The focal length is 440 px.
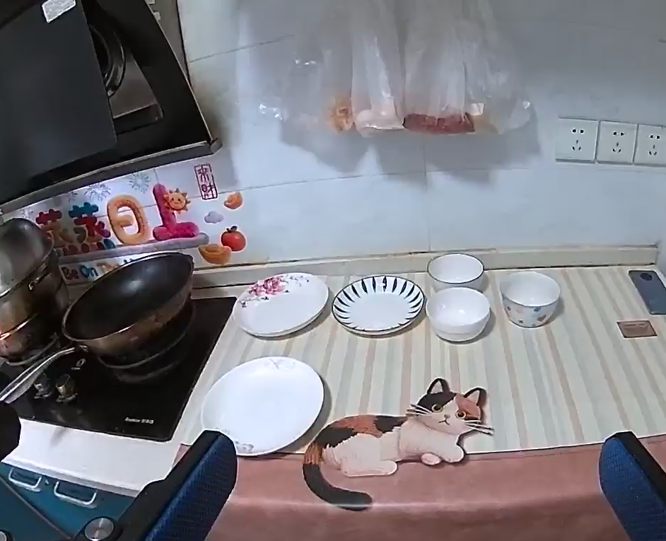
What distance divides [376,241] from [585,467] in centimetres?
60.9

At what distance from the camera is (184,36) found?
0.732 metres

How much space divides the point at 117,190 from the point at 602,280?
111.5 centimetres

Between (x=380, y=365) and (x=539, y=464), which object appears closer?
(x=539, y=464)

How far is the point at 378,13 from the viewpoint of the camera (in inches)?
24.63

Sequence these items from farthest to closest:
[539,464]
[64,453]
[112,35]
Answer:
[64,453], [112,35], [539,464]

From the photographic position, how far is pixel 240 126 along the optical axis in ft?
2.709

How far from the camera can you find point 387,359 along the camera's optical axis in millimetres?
726

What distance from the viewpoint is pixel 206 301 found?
98.2 cm

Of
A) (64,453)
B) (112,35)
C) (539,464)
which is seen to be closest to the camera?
(539,464)

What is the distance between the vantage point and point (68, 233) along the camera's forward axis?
1033 mm

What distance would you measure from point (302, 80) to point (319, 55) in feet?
0.175

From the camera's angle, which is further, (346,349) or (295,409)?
(346,349)

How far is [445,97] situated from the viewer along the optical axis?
65.2cm

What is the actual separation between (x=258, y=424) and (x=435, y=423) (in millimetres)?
277

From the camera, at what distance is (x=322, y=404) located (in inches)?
25.38

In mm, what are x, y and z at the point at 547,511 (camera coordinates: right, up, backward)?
(268, -314, -453)

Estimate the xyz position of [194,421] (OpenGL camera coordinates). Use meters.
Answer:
(-0.241, -0.244, -0.679)

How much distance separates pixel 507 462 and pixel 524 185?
537 mm

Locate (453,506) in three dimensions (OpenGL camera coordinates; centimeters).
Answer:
(14.3, -29.8, -47.7)

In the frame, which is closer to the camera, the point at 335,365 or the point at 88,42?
the point at 88,42

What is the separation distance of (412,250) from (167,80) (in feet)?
1.970

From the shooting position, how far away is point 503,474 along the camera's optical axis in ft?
1.630
